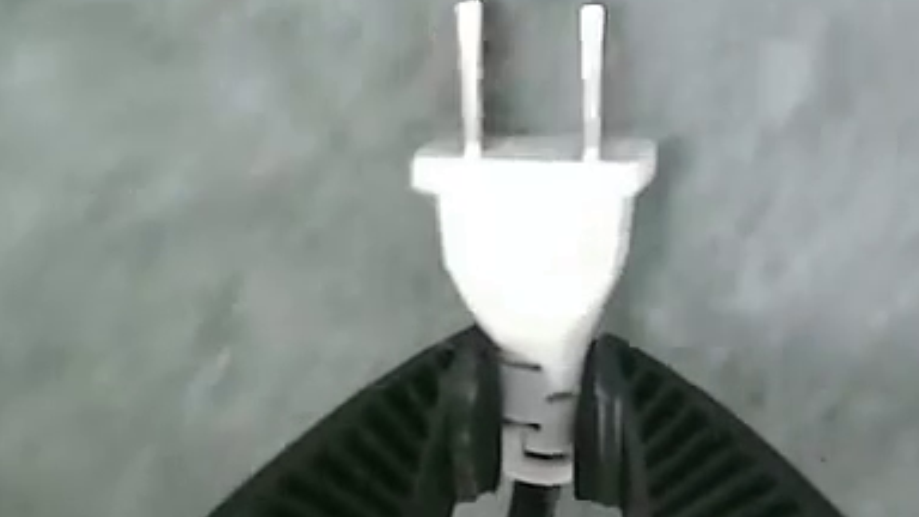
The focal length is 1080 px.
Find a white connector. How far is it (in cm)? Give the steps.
Position in the image: (534, 211)
Edge pixels: (439, 210), (624, 260)
Span in pixels = √((624 − 439)² + (260 − 210)²) = 192 px
Real span ≈ 2.0 cm
Depth = focal length × real span ÷ span in pixels = 1080 × 2.0 ÷ 192 = 11.2 cm
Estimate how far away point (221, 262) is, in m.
0.129
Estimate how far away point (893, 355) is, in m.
0.139
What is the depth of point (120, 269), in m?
0.129
